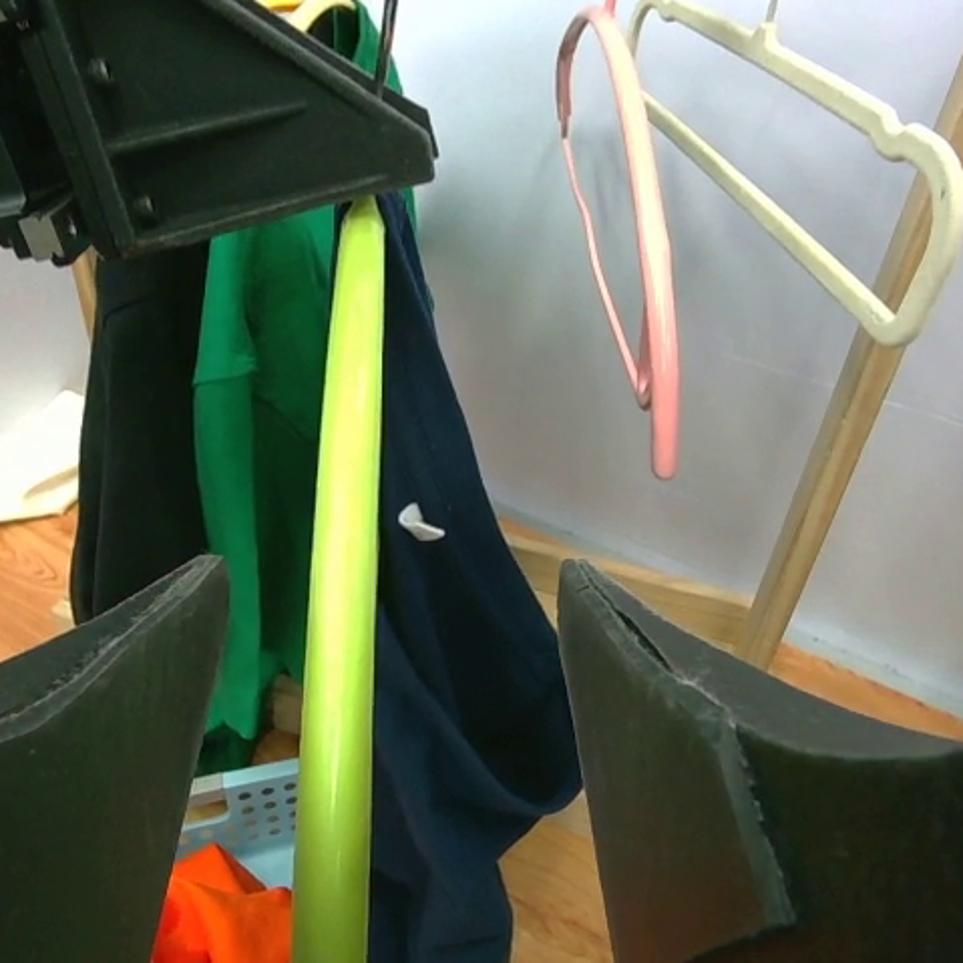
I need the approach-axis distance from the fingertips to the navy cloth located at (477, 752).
about 0.033 metres
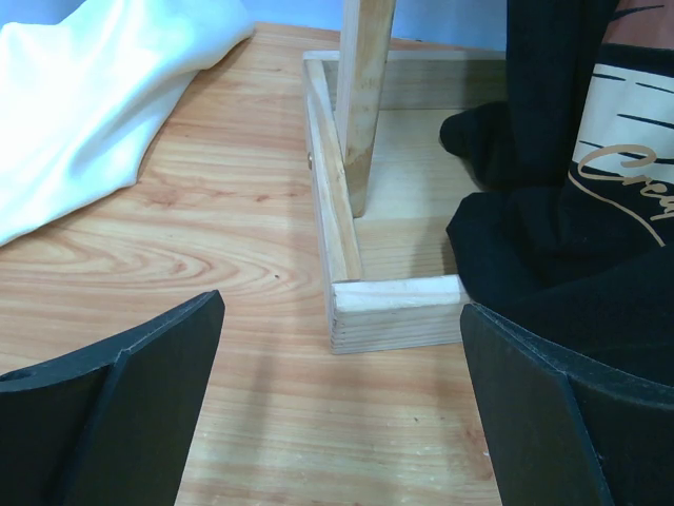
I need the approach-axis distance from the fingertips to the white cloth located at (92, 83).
about 0.215 metres
